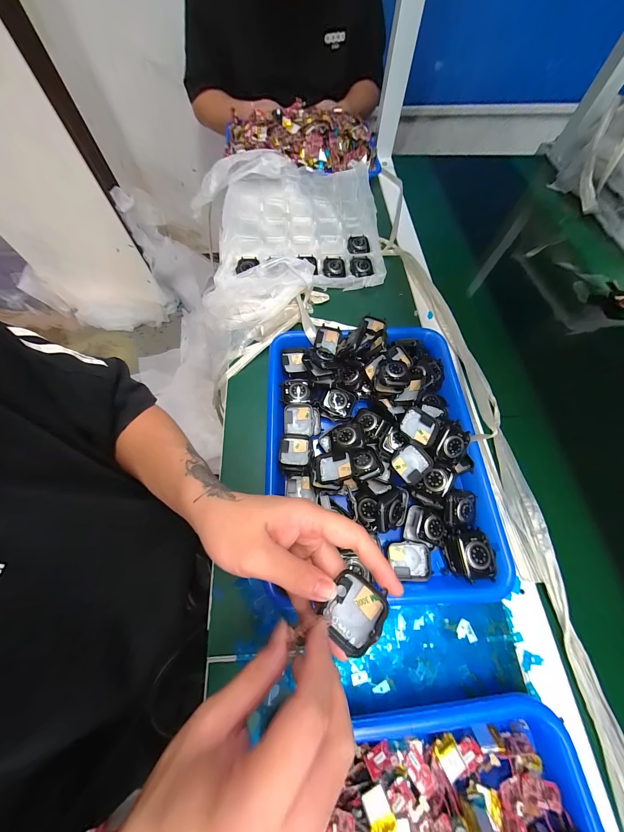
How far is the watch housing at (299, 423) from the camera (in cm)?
34.4
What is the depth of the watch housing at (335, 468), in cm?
30.9
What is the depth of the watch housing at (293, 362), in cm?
37.9
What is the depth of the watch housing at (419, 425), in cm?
31.4
